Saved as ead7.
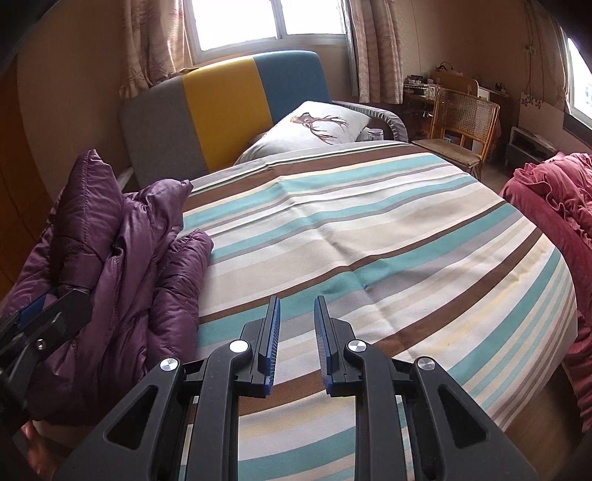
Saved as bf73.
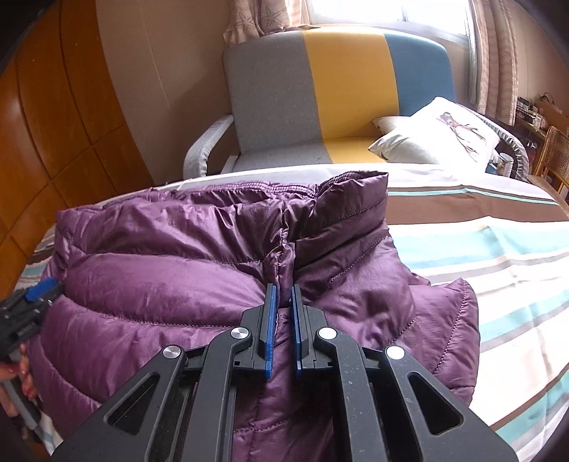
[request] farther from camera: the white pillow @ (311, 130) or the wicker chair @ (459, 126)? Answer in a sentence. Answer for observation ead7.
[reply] The wicker chair is deeper.
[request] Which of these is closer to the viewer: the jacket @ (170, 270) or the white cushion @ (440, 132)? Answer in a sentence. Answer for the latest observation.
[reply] The jacket is closer.
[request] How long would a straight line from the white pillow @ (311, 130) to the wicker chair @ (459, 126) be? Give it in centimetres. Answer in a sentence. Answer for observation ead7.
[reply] They're about 100.0 centimetres apart.
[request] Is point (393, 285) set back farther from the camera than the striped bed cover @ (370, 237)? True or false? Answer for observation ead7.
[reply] False.
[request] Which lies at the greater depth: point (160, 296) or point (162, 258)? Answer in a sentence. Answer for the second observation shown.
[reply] Point (162, 258) is further away.
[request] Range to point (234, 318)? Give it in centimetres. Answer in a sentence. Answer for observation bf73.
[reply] It's 11.4 centimetres away.
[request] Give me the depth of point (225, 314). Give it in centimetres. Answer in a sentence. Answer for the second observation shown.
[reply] I'd estimate 11.5 centimetres.
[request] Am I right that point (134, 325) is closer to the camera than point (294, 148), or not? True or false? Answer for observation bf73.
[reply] True.
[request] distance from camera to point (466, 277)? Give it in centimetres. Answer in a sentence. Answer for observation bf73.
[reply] That's 15.2 centimetres.
